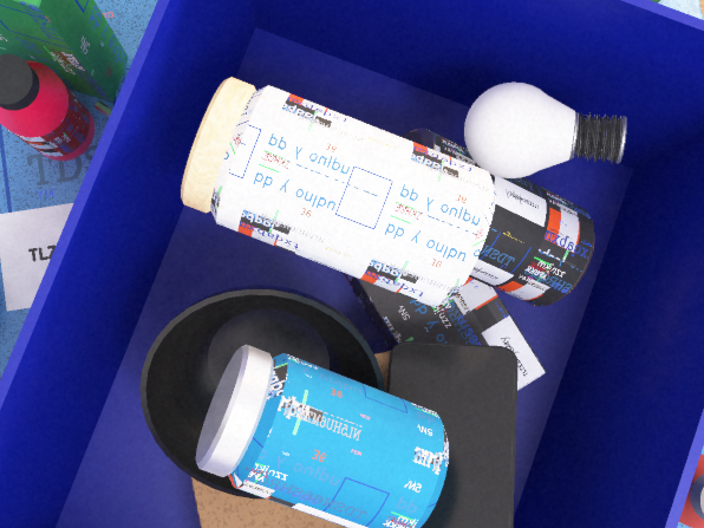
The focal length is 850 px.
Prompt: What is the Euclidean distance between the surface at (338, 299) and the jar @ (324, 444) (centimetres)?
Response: 23.5 centimeters

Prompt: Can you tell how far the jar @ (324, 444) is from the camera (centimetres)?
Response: 36.9 centimeters

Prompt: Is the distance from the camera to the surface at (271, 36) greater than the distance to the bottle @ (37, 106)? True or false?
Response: true

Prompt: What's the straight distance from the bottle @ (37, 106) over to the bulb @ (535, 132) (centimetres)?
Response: 29.3 centimeters

